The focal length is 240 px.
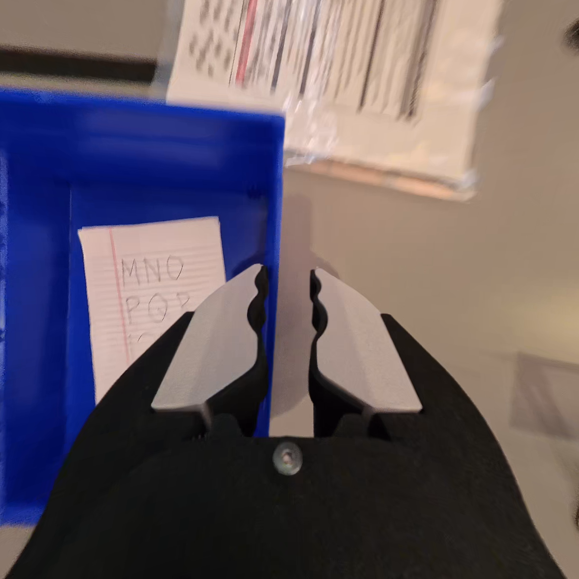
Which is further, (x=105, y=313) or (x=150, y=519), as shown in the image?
(x=105, y=313)

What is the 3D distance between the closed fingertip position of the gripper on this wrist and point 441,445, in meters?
0.105

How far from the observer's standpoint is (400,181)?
234 millimetres

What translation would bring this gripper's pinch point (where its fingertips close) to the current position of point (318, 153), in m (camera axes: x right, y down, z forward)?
(0.028, -0.118, 0.086)

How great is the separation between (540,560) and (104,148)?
25.5 centimetres

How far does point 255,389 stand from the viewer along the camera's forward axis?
2.78 inches

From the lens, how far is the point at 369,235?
0.775 ft

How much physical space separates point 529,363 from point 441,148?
0.257m

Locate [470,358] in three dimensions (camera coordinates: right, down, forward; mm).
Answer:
(183, 69, 246)

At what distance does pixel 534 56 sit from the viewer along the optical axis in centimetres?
24.6

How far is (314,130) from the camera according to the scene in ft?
0.744

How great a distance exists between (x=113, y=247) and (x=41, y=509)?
0.219 metres

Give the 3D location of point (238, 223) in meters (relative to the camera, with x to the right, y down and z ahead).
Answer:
(-0.048, -0.062, 0.228)

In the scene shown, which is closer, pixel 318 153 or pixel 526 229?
pixel 318 153

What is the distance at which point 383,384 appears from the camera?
68 millimetres

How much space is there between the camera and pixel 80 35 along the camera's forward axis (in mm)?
219

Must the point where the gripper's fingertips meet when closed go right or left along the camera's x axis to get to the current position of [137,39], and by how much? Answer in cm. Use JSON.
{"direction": "left", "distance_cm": 13.7}

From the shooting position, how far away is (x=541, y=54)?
248 millimetres

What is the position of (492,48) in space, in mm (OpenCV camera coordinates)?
(193, -229, 231)

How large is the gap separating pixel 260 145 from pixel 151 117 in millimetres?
62

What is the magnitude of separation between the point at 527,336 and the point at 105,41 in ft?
1.698

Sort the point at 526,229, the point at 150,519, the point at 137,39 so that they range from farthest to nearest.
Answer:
the point at 526,229
the point at 137,39
the point at 150,519

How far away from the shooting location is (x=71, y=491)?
0.047 meters

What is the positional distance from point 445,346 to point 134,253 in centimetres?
31.5

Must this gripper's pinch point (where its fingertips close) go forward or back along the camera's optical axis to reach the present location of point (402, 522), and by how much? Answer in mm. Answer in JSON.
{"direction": "back", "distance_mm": 102}

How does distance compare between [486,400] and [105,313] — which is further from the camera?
[486,400]

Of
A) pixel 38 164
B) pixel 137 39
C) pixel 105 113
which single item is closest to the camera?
pixel 105 113
